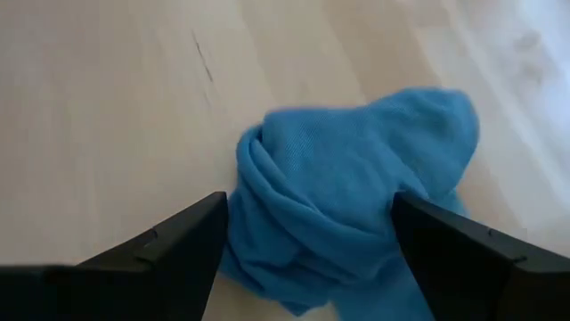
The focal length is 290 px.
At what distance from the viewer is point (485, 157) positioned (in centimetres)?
16.4

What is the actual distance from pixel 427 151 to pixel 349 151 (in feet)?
0.10

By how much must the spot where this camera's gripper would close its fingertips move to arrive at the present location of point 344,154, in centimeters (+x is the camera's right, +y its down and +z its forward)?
(1.3, -2.1, 0.1)

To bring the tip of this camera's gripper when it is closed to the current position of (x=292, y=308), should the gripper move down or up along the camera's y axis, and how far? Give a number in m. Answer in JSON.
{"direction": "down", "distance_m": 0.037}

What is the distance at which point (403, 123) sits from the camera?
4.60 inches

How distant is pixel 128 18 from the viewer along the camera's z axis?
149 millimetres

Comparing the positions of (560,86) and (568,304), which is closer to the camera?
(568,304)

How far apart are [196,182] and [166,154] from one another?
0.02 m

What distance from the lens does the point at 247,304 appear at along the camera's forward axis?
0.379 ft

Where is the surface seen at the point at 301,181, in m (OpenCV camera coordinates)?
(0.007, 0.007, 0.105)

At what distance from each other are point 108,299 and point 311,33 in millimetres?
163

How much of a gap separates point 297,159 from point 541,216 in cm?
15.1

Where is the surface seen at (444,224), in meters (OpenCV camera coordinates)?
(0.045, 0.017, 0.079)

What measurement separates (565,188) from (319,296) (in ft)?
0.55

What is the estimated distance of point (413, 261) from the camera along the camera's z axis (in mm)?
93

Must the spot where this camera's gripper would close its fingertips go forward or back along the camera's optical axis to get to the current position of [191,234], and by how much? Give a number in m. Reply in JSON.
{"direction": "back", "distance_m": 0.033}

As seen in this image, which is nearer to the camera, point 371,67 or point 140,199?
point 140,199

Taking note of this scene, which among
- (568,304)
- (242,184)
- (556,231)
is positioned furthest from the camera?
(556,231)

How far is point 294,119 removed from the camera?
11.6 centimetres

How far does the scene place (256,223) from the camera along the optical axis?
104mm

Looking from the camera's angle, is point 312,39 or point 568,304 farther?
point 312,39

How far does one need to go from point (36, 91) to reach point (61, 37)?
3.1 cm

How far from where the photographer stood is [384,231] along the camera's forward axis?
0.10 meters

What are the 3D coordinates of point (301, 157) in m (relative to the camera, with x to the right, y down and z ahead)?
(0.007, -0.002, 0.109)

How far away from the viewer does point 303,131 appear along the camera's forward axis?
11.4 centimetres

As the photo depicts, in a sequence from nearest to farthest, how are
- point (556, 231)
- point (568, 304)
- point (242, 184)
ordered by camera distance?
point (568, 304) → point (242, 184) → point (556, 231)

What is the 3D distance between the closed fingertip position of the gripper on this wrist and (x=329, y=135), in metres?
0.03
